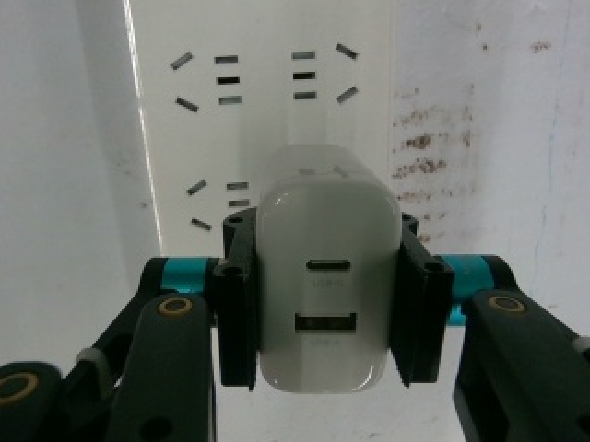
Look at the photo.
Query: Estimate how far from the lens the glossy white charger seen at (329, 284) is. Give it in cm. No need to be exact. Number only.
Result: 9
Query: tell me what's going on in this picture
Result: a black two-fingered gripper is holding a white usb charger in front of a white power strip with several outlets.
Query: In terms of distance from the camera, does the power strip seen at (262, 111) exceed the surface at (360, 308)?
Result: yes
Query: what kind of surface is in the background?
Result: it's a whitish surface with some brown stains on the right side.
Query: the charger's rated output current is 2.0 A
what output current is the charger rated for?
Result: the charger is rated for 2.0 A.
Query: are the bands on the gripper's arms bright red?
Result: no, they're teal
